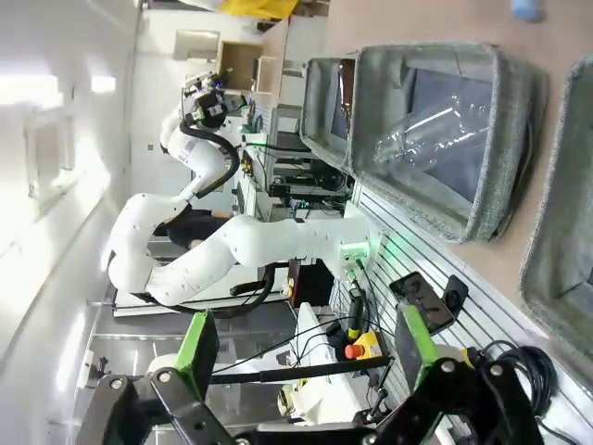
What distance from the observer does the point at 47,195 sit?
229.4 centimetres

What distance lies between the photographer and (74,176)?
2814 mm

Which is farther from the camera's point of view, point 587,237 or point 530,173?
point 530,173

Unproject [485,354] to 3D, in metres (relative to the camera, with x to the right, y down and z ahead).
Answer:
(0.346, 0.226, 0.520)

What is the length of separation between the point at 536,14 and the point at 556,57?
5.3 cm

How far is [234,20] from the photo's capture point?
14.795 feet

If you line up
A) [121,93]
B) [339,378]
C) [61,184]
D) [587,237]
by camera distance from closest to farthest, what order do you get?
[587,237]
[339,378]
[61,184]
[121,93]

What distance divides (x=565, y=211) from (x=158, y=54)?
538.3 centimetres

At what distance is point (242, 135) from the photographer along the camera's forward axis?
87.90 inches

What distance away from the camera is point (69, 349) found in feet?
8.210

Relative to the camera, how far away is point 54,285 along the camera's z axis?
2.385 m

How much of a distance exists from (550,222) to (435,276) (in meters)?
0.469

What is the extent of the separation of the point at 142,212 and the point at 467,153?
78.3 centimetres

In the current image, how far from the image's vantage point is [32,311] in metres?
1.995

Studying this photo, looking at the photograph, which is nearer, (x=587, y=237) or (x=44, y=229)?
(x=587, y=237)

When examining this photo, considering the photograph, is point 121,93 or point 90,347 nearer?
point 90,347

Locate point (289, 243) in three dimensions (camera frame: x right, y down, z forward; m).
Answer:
(-0.019, 0.032, 0.878)

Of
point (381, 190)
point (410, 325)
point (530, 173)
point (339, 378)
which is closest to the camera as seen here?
point (410, 325)

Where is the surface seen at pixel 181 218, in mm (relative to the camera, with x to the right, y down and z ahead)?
(-336, -37, 937)

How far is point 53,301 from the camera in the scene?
7.679 feet

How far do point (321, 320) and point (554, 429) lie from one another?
2.902 ft

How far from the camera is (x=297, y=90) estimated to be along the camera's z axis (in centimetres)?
302.5

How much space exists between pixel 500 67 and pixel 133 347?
3.535m
